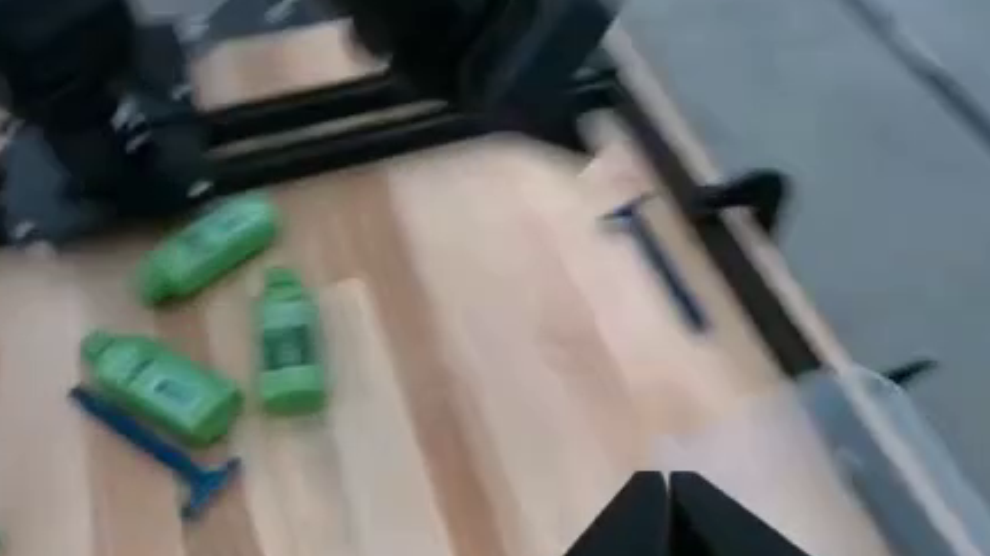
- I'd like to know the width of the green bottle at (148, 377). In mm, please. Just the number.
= 38
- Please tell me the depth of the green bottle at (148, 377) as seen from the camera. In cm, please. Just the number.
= 42.3
